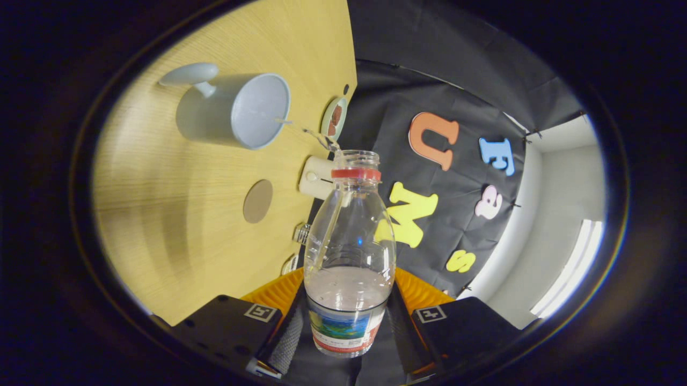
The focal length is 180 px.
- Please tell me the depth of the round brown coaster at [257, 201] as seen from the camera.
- About 37 centimeters.
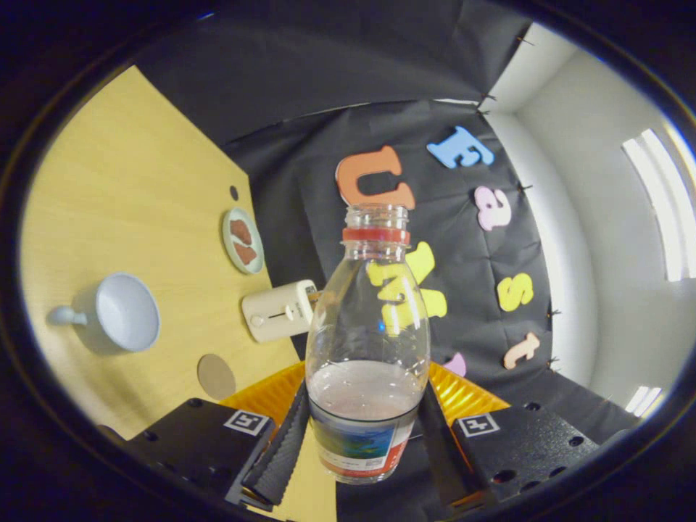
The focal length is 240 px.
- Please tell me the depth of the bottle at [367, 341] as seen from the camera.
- About 9 centimeters.
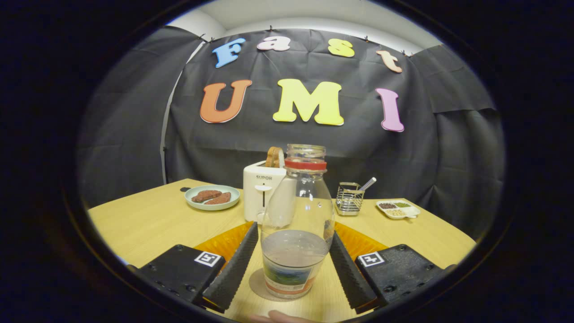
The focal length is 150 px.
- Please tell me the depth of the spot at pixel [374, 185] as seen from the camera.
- About 65 centimeters.
